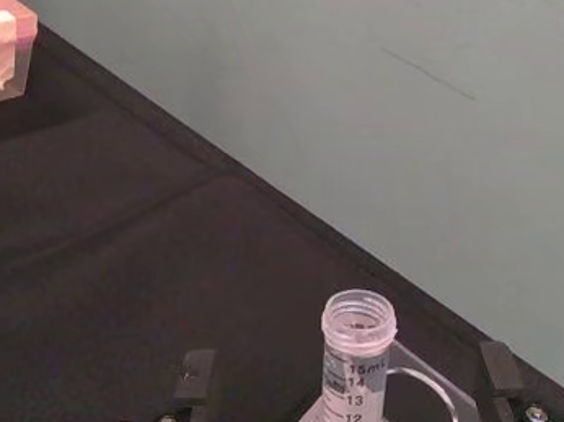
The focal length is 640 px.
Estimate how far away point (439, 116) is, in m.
0.716
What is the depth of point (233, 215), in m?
0.364
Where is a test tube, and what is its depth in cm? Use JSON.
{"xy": [359, 321], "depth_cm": 15.6}
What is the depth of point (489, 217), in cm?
72.6
